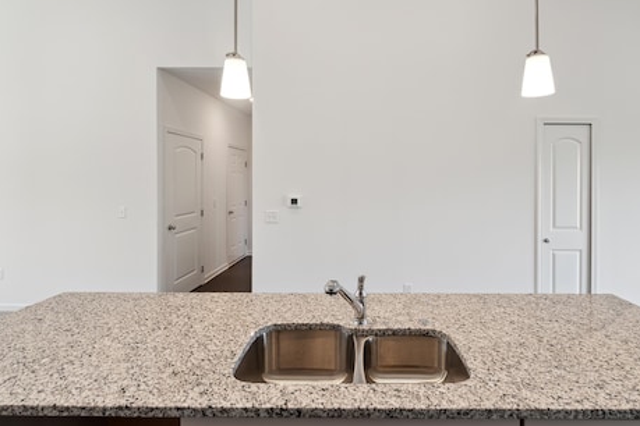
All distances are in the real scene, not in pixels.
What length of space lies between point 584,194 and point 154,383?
3.65 meters

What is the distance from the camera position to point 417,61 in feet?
11.1

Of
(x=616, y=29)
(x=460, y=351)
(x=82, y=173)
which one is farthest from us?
(x=82, y=173)

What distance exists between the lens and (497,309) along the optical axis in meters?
1.51

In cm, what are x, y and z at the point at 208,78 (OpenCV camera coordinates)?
(-121, -148, 433)

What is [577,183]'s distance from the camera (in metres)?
3.32

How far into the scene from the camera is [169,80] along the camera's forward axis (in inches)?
164

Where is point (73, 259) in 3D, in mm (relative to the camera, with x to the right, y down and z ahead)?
(-2441, 452, 4127)

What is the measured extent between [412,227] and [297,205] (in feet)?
3.42

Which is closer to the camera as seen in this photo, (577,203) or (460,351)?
(460,351)

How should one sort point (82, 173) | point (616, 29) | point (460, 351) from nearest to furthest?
point (460, 351) < point (616, 29) < point (82, 173)

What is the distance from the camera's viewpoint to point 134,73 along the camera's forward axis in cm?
394

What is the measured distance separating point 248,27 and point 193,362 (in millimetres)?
3538

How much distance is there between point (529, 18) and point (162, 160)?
3.70 metres

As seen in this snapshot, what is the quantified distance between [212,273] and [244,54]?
9.76ft

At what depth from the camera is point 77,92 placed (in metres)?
4.00

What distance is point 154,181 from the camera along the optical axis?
399cm

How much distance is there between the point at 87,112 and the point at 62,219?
110 cm

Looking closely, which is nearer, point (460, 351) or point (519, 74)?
point (460, 351)

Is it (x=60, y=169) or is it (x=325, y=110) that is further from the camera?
(x=60, y=169)

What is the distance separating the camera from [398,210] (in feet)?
11.4

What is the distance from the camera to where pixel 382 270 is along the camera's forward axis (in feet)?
11.5

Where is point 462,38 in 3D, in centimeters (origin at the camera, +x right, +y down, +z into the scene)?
(127, -156, 333)
